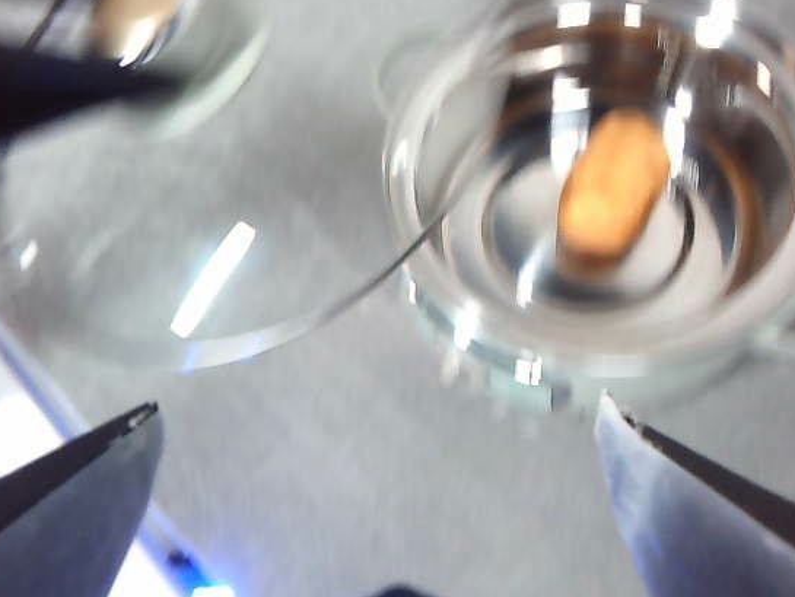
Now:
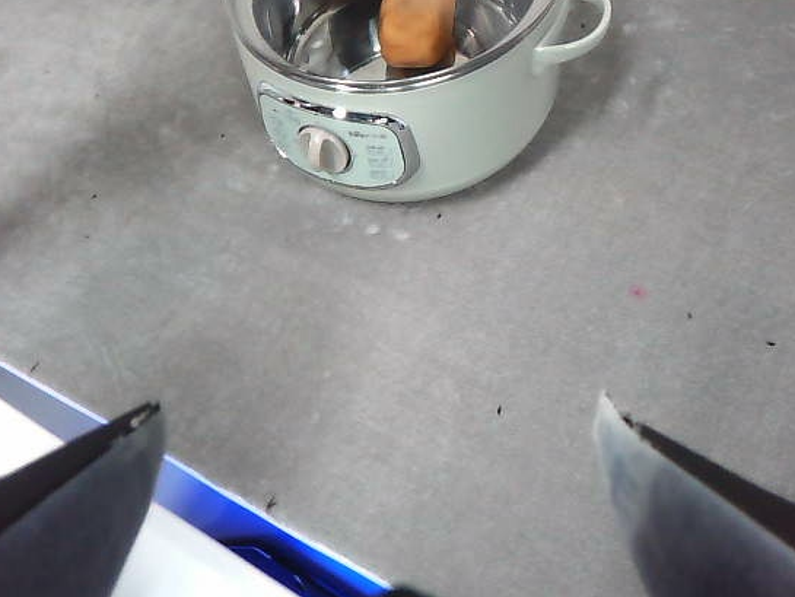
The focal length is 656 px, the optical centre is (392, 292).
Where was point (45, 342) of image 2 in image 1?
hidden
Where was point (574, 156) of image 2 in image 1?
[765, 388]
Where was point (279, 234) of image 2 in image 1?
[394, 385]
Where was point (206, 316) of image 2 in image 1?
[301, 463]
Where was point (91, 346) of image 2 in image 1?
[185, 462]
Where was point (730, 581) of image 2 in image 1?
on the gripper
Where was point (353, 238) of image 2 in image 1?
[473, 417]
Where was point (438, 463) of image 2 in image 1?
out of view
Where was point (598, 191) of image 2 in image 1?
[783, 448]
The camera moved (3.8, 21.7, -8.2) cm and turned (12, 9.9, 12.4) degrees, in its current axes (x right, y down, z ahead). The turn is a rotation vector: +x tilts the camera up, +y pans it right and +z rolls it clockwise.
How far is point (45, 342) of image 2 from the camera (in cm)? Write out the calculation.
Same point in image 1: hidden, so can't triangulate
Estimated depth ~ 50.3 cm
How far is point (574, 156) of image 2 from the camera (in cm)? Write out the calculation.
Same point in image 1: (765, 388)
Lens distortion: small
Without the rotation = (765, 388) rotated by (-12, -9.9, -12.4) degrees = (664, 451)
Parallax in y = 451 - 156 = 295 px
Pixels from centre = 451 - 292 = 159 px
Depth = (focal length * move down - pixels from centre * move ahead) / parallax = (656 * 21.7 - 159 * (-8.2)) / 295 = (14235.2 - (-1303.8)) / 295 = 15539 / 295 = 52.7 cm
